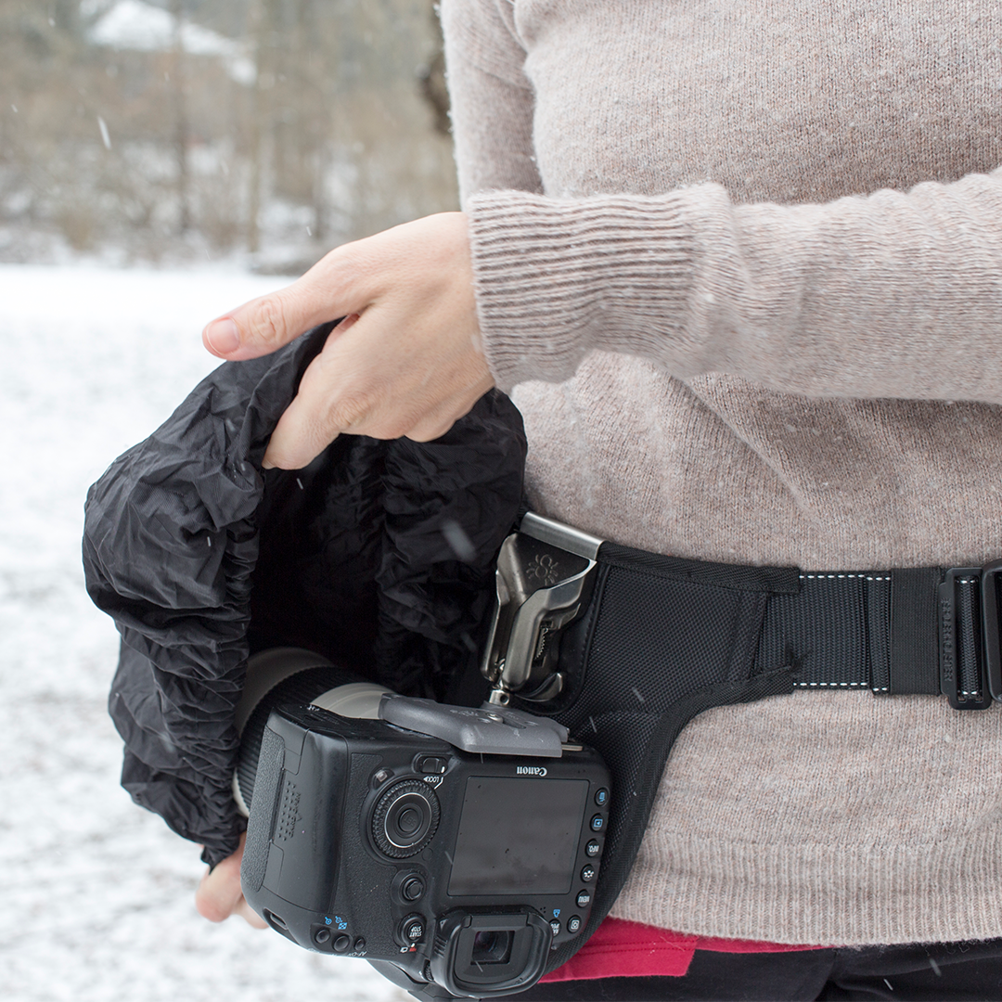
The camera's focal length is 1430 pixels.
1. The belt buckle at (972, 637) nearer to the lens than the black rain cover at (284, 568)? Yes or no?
yes
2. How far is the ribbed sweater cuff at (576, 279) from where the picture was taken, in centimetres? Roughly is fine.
52
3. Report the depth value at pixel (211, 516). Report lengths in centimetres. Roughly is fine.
57
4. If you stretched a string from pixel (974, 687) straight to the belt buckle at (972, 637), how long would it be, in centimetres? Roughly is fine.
2
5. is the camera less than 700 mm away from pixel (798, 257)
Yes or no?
yes
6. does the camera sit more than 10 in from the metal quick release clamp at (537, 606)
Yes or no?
yes
